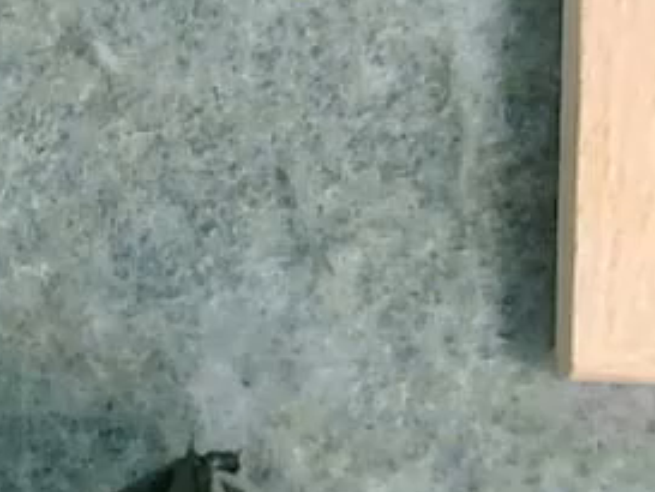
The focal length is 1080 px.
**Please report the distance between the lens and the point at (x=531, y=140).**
14.1 centimetres.

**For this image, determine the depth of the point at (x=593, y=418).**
13.5 centimetres.

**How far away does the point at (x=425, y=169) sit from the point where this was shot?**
14.0 centimetres.

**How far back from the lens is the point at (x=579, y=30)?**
13.4 centimetres.

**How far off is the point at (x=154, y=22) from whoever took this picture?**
14.3 centimetres.

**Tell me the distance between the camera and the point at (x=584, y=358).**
12.7 centimetres.

